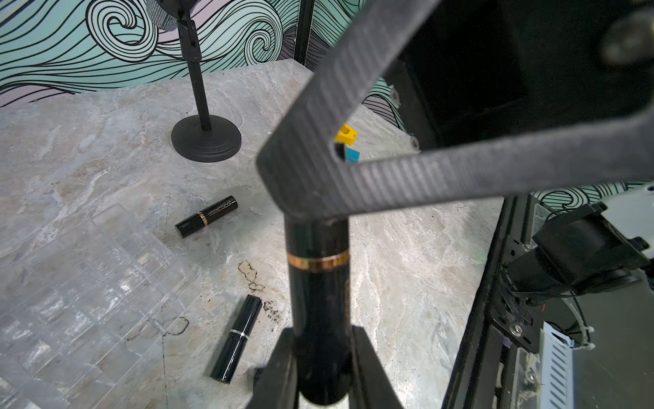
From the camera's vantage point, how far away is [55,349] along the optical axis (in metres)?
0.20

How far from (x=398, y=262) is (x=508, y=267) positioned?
0.619 feet

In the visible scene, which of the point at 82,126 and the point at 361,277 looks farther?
the point at 82,126

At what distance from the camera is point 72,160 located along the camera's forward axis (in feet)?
1.06

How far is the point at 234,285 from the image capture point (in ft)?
0.90

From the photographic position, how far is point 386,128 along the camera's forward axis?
23.49 inches

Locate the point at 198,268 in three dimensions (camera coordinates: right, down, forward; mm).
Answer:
(-150, 68, 277)

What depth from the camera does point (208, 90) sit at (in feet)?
1.68

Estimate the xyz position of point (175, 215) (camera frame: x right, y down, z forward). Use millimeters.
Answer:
(-200, 9, 311)

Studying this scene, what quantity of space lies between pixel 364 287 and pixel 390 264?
60mm

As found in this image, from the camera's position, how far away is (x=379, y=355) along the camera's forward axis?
266 mm

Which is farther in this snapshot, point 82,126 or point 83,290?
point 82,126

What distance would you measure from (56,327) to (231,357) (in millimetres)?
166

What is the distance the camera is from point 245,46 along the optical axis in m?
0.63

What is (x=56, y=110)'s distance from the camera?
37.2cm

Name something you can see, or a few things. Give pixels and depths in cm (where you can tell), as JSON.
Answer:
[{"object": "clear plastic grid organizer", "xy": [88, 284]}, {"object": "grey marbled desk", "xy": [407, 266], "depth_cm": 35.2}, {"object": "gold band", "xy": [319, 262]}]

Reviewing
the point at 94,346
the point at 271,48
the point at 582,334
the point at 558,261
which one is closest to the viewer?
the point at 94,346

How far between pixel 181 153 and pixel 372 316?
14.68 inches
